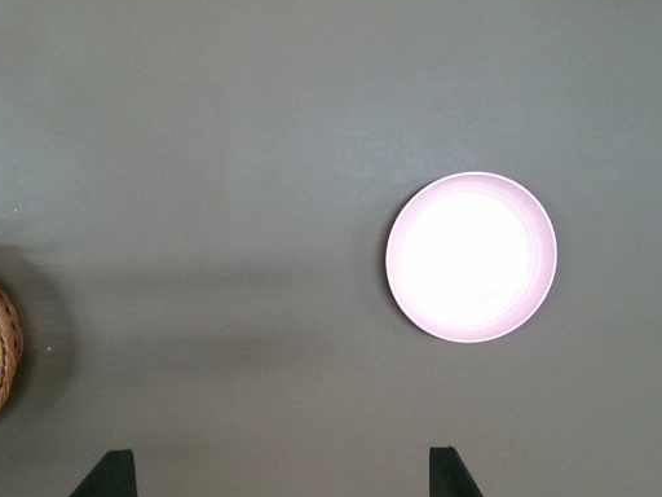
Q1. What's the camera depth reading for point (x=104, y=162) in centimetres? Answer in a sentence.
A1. The camera is separated from point (x=104, y=162) by 58.0 centimeters.

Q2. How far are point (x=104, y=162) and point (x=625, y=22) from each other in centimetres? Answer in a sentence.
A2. Point (x=104, y=162) and point (x=625, y=22) are 61.3 centimeters apart.

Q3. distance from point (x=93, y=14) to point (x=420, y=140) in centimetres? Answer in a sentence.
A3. The vector from point (x=93, y=14) to point (x=420, y=140) has a length of 39.7 centimeters.

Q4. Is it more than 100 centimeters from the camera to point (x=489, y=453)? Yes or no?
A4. No.

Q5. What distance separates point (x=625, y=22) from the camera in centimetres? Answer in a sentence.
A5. In this image, the depth of point (x=625, y=22) is roughly 58.0 centimeters.

